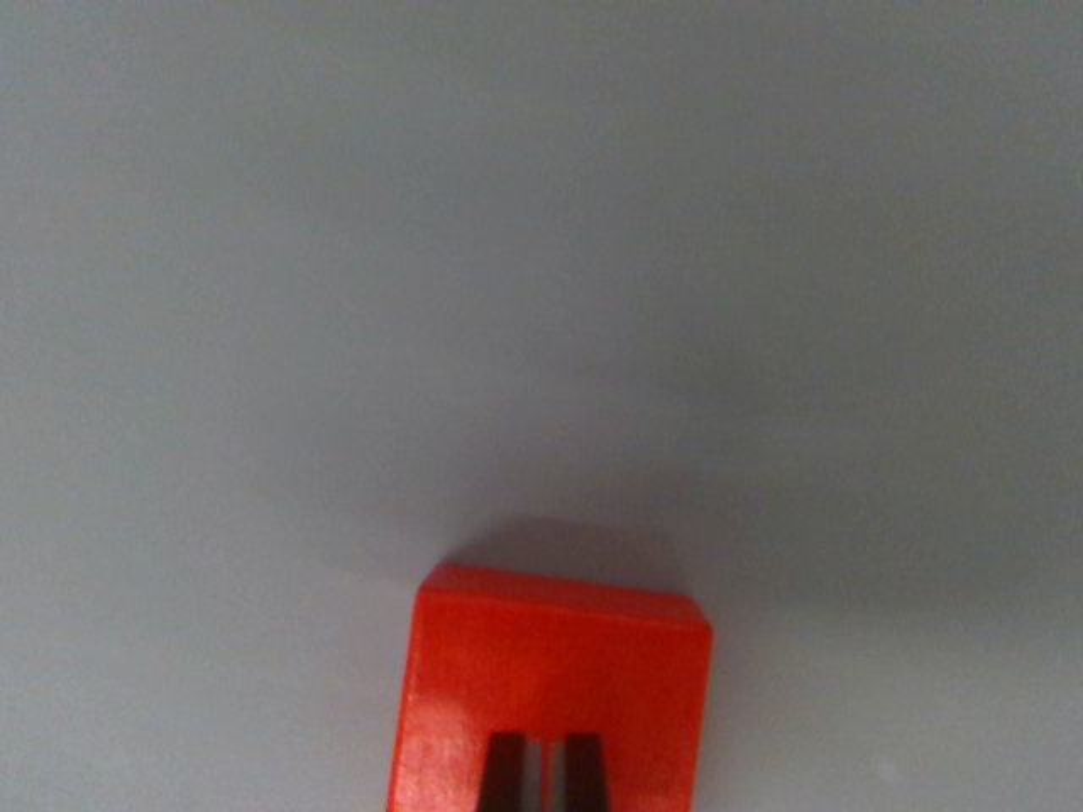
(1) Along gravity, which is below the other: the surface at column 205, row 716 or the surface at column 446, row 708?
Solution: The surface at column 205, row 716.
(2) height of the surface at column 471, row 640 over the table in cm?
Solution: 2.1 centimeters.
